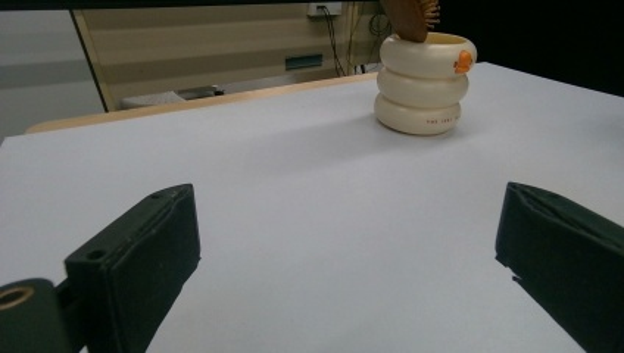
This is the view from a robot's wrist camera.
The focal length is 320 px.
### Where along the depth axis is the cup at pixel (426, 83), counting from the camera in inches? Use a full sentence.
From the viewpoint of this photo, the cup at pixel (426, 83) is 13.1 inches away.

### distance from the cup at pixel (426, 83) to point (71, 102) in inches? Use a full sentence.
distance from the cup at pixel (426, 83) to point (71, 102) is roughly 53.5 inches

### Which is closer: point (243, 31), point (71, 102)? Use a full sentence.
Comparing point (243, 31) and point (71, 102), the smaller distance from the camera belongs to point (71, 102).

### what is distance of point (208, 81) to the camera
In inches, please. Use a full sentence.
Point (208, 81) appears at a camera distance of 57.5 inches.

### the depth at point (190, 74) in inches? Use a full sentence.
The range from the camera to point (190, 74) is 55.3 inches.

